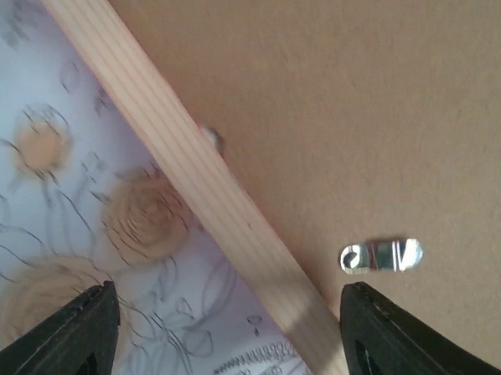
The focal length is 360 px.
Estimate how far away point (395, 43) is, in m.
0.119
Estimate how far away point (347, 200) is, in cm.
11.8
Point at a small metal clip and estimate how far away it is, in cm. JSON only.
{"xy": [391, 254], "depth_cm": 11.9}
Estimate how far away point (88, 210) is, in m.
0.110
